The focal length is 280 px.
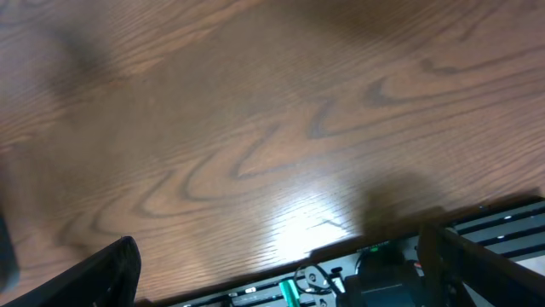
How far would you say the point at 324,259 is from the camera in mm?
383

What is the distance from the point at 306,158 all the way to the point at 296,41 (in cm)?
17.0

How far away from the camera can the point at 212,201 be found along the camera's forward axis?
1.462ft

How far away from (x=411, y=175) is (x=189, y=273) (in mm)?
379

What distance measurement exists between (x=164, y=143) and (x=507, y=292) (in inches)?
18.43

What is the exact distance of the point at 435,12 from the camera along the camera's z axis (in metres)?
0.351

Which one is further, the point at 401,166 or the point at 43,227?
the point at 43,227

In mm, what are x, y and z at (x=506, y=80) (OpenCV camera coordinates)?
(288, -87, 333)

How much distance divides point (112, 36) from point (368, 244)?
1.788 feet

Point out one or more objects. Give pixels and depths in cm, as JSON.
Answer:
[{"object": "arm base hardware", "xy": [384, 277], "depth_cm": 24.9}]

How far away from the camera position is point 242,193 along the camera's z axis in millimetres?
431

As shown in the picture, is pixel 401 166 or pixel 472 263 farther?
pixel 401 166

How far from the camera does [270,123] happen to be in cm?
41.5

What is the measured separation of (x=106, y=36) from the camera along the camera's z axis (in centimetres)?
49.2

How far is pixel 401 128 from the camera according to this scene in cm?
36.7

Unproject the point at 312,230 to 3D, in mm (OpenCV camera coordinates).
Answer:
(63, 114, 404)

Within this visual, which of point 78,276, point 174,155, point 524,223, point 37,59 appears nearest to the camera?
point 78,276

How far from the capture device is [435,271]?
0.086 meters
